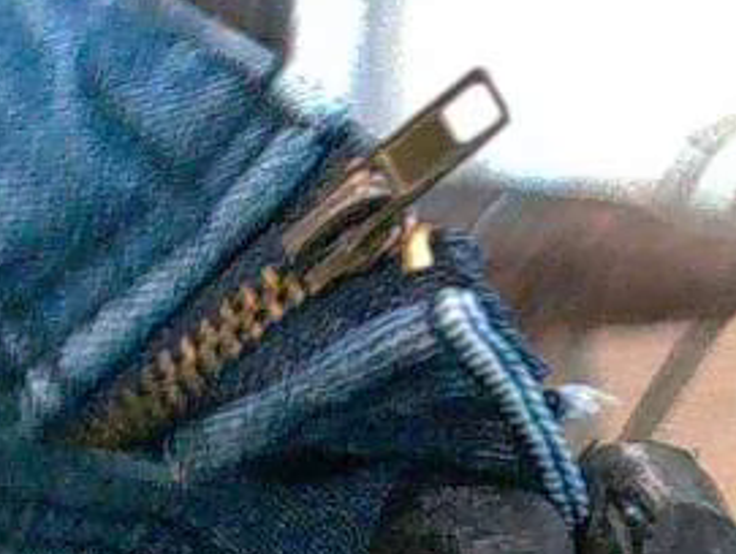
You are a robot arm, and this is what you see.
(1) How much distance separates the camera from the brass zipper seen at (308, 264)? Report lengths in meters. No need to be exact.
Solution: Relative to the camera, the brass zipper seen at (308, 264) sits at a depth of 0.09 m.
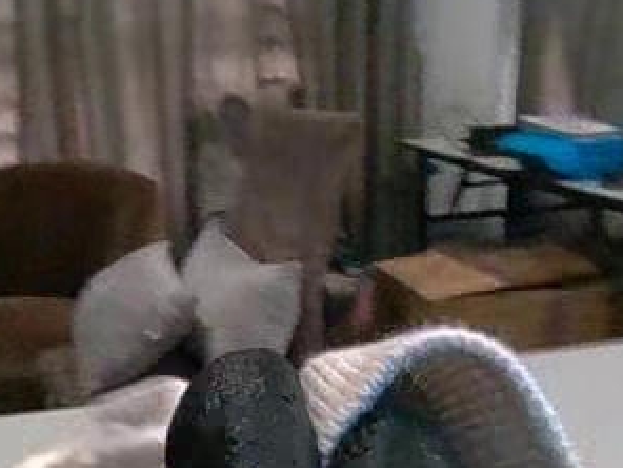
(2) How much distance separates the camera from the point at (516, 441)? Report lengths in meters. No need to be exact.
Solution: Relative to the camera, the point at (516, 441) sits at a depth of 0.09 m.
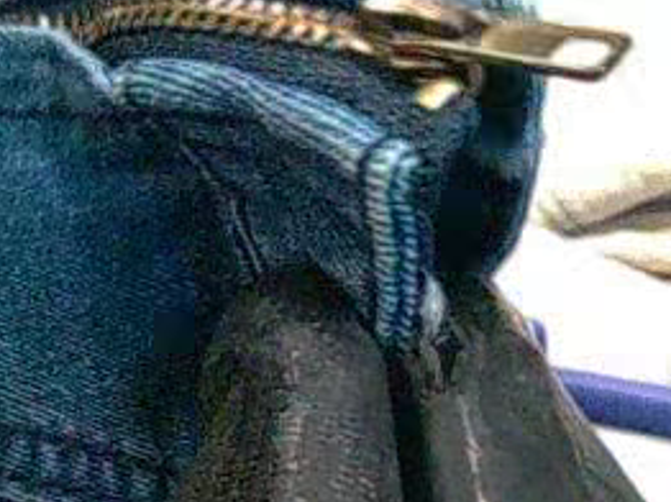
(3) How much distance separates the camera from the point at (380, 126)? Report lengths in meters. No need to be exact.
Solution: Relative to the camera, the point at (380, 126) sits at a depth of 0.09 m.
